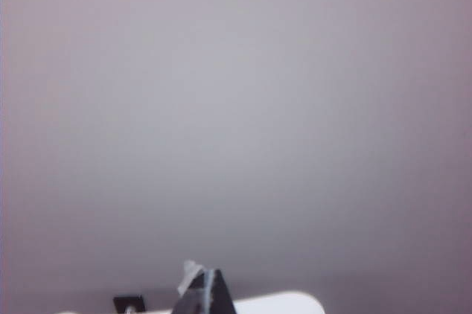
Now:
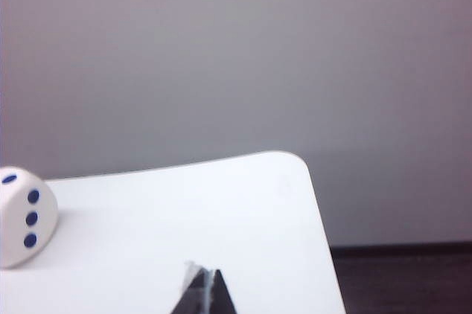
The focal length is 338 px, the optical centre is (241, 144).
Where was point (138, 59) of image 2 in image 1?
[173, 185]
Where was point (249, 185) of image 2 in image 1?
out of view
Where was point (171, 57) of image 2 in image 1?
[202, 184]
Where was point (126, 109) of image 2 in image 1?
[159, 228]
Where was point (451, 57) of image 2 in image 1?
[454, 185]
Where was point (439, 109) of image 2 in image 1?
[451, 230]
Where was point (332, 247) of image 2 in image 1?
out of view
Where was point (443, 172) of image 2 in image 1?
[465, 292]
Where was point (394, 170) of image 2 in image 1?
[416, 289]
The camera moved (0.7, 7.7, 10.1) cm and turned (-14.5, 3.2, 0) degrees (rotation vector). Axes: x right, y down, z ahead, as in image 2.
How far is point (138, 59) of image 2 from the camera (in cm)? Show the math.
Same point in image 1: (173, 185)
Lens distortion: small
Corrected for the turn = (173, 185) rotated by (14.5, -3.2, 0) degrees = (153, 99)
Disparity in y = 99 - 59 = 40 px
Pixels from centre = 99 - 144 = -45 px
Depth = (focal length * move down - pixels from centre * move ahead) / disparity = (338 * 7.7 - (-45) * 10.1) / 40 = (2602.6 - (-454.5)) / 40 = 3057.1 / 40 = 76.4 cm
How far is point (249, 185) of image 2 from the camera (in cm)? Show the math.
Same point in image 1: out of view, so can't triangulate
Depth by eye ≈ 45.6 cm
